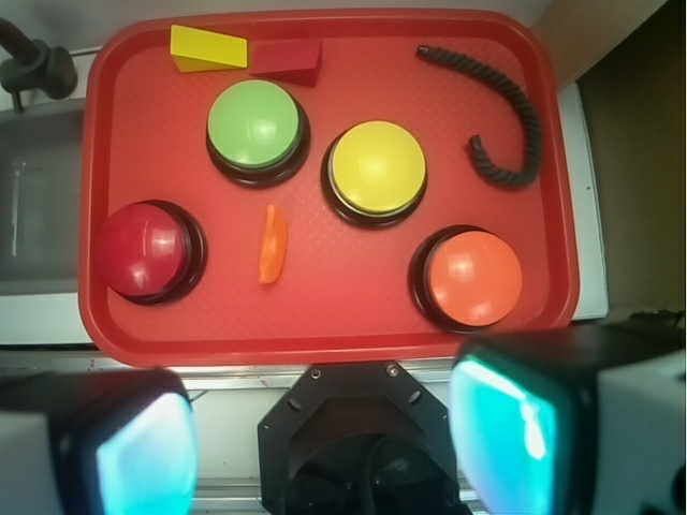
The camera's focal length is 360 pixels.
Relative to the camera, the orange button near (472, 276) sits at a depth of 0.265 meters.
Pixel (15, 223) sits 0.310 meters from the camera.
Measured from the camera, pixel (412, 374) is 0.295 meters away.
